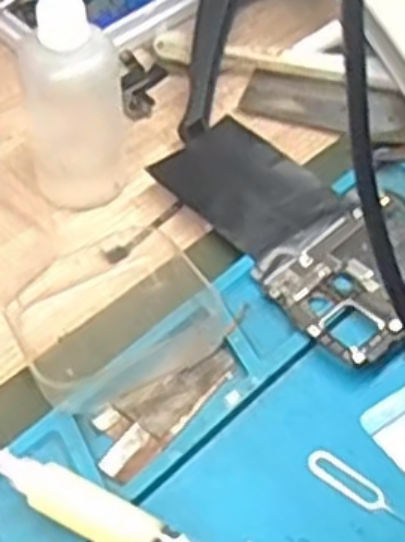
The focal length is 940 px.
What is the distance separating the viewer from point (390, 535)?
26.9 cm

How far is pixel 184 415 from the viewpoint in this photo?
29.4 centimetres

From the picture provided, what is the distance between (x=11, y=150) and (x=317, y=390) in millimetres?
161

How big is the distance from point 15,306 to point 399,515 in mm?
143

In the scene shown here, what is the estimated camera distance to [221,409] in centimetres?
29.1

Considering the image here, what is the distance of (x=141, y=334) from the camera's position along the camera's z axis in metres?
0.307

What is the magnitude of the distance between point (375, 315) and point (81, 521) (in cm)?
11.8

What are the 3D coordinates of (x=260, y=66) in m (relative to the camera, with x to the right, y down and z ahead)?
(0.024, -0.085, 0.401)

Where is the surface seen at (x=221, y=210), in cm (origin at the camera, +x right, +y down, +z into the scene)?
(0.7, -2.2, 34.6)

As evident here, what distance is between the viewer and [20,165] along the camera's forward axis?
1.219 feet

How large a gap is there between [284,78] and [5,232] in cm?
13.4

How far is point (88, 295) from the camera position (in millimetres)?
331

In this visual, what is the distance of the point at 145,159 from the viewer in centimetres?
37.8

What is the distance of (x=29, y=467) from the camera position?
0.875ft

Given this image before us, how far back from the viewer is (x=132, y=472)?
28.1cm

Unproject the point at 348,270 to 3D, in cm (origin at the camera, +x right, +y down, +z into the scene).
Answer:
(5.0, 0.0, 32.5)

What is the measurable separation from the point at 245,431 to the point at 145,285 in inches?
2.68

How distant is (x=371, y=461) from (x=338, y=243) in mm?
84
